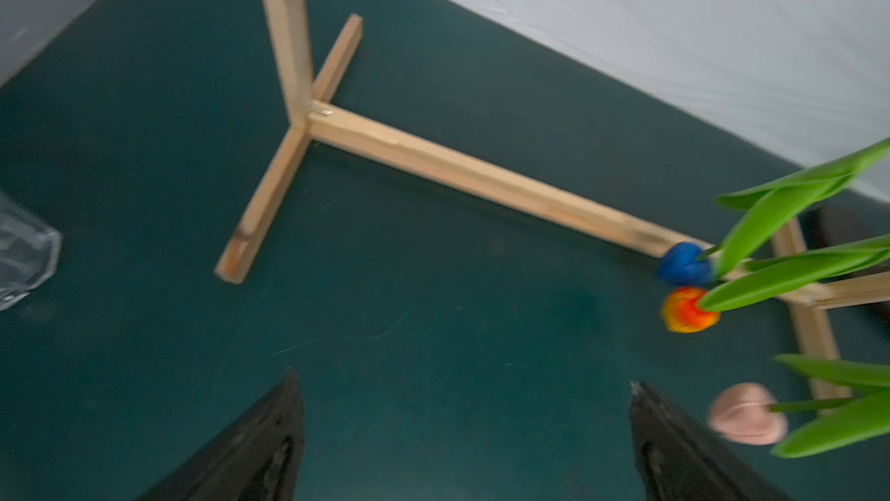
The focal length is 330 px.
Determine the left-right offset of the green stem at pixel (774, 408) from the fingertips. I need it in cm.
20.8 right
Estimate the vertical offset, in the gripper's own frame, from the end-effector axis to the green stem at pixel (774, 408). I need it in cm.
12.4 down
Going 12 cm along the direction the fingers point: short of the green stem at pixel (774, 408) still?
No.
